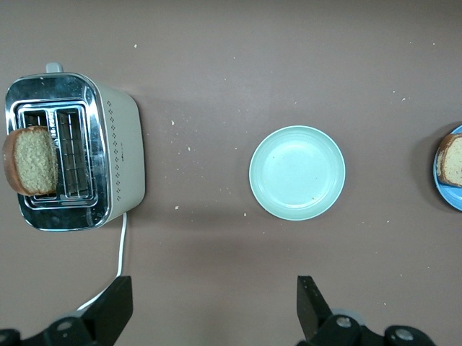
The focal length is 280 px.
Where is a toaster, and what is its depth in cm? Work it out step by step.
Location: (90, 118)
Edge pixels: (65, 73), (89, 229)
Span in pixels = √((89 - 65)² + (229 - 73)²) = 158 px
Real span ≈ 24.3 cm
Distance from the camera = focal length × real span / span in pixels = 280 × 24.3 / 158 = 43.1 cm
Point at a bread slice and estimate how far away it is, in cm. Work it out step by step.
Location: (29, 153)
Edge pixels: (27, 127), (33, 195)
Span in pixels = √((33 - 27)² + (195 - 127)²) = 68 px
Real span ≈ 10.1 cm
Distance from the camera = focal length × real span / span in pixels = 280 × 10.1 / 68 = 41.6 cm
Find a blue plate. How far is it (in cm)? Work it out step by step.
Location: (297, 163)
Edge pixels: (249, 173), (344, 173)
Span in pixels = 344 - 249 = 95 px
Real span ≈ 19.7 cm
Distance from the camera = focal length × real span / span in pixels = 280 × 19.7 / 95 = 58.1 cm
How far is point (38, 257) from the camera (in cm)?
64.5
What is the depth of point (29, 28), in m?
0.587
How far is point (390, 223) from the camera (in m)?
0.607
